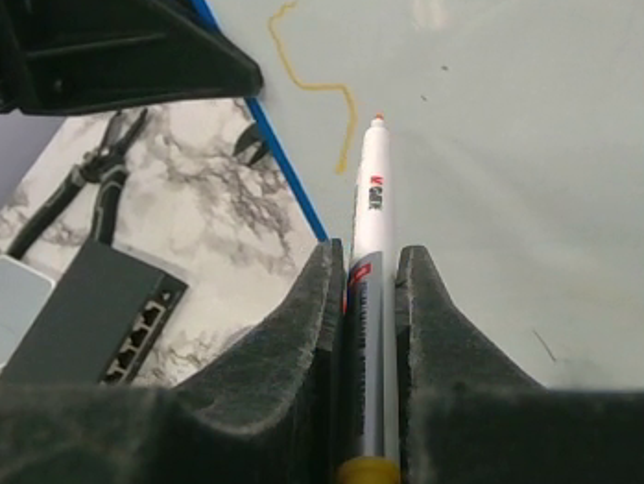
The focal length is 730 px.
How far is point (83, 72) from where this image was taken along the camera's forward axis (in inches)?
10.61

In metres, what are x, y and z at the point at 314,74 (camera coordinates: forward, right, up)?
(0.246, -0.002, 0.057)

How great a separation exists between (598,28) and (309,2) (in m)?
0.09

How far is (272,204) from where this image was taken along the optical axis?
480 millimetres

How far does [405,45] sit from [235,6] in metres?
0.06

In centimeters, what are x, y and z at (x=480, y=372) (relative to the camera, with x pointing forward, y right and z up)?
(8.6, 1.9, -1.5)

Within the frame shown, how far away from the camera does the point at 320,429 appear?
88 mm

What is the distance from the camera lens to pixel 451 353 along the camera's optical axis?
92 millimetres

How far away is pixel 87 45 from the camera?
259 mm

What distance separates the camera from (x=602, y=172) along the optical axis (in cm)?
21.4

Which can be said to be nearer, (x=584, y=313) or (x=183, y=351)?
(x=584, y=313)

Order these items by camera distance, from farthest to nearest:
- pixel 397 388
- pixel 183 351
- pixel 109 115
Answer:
pixel 109 115, pixel 183 351, pixel 397 388

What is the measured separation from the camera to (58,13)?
0.841 ft

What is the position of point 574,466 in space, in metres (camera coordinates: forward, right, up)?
(0.033, 0.012, -0.010)

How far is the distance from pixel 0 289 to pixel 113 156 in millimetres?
132

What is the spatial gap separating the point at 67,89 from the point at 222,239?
0.743 ft

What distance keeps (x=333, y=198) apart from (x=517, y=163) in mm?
80

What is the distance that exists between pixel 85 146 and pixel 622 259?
53.7 centimetres

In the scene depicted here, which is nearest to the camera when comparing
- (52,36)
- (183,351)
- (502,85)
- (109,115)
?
(502,85)

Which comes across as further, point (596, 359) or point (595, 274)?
point (596, 359)

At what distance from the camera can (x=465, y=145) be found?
233mm

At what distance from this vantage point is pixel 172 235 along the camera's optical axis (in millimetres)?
528

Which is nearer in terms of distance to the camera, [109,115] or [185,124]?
[185,124]
